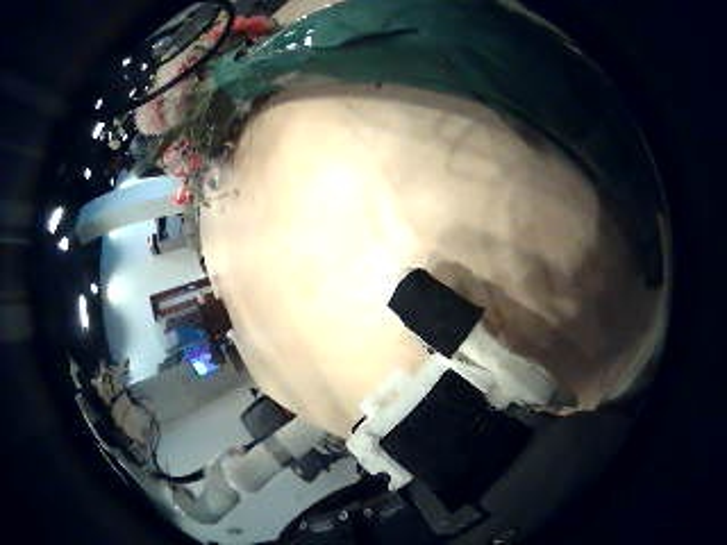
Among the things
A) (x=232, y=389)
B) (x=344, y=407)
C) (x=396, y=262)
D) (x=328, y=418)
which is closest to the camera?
(x=396, y=262)

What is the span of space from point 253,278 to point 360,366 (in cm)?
16.7

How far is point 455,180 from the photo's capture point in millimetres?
52

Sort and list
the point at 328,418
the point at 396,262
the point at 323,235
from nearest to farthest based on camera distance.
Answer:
the point at 396,262 → the point at 323,235 → the point at 328,418

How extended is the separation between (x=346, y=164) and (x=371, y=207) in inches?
1.06

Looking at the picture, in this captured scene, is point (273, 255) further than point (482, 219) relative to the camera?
Yes

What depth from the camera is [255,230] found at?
0.159m

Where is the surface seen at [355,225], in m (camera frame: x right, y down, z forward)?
(-0.001, -0.021, 0.083)

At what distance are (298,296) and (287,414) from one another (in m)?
2.346

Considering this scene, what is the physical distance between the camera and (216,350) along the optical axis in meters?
1.011

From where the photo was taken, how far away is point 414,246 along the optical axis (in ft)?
0.223

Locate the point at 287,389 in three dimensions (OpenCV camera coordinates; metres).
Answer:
(-0.127, 0.220, 0.256)

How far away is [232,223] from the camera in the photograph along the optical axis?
21.0 centimetres

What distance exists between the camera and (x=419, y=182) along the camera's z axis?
6.0 centimetres

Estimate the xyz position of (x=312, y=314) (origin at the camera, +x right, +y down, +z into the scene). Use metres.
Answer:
(-0.035, 0.035, 0.127)

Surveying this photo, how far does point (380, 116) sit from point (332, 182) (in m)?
0.041

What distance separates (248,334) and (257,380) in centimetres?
35.4

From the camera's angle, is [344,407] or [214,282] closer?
[344,407]

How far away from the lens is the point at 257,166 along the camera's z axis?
0.435ft

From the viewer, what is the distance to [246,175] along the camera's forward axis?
6.00 inches

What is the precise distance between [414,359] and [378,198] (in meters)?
0.082

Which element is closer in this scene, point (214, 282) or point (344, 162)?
point (344, 162)

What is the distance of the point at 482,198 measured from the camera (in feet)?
0.158
